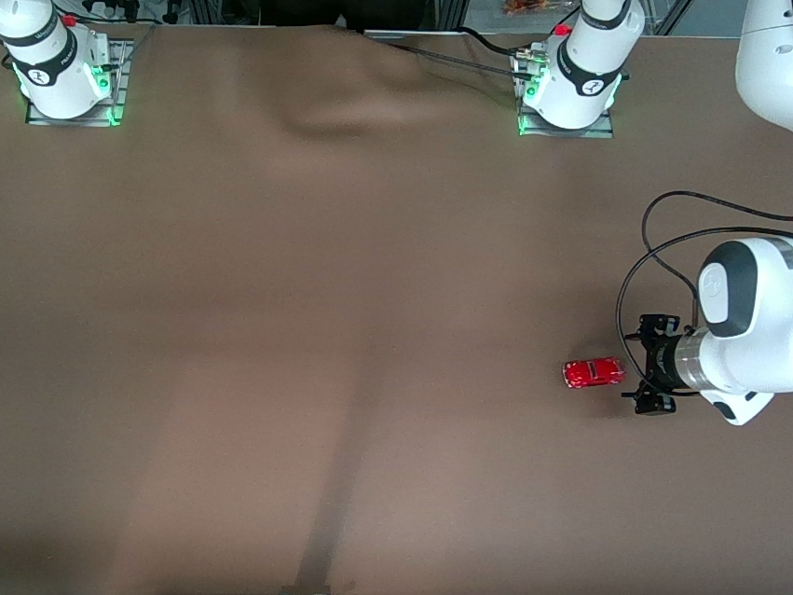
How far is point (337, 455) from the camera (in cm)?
103.8
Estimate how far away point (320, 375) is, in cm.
108.4
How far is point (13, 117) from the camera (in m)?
1.25
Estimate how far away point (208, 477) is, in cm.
102.9
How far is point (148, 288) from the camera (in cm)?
113.4
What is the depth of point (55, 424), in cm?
105.3
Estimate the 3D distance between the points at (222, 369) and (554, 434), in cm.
59.2
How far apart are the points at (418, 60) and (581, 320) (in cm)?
63.8
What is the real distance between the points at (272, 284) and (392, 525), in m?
0.48
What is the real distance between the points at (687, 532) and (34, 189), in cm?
133.5
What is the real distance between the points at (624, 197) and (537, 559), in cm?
71.4
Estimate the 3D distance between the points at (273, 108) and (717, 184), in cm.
90.1
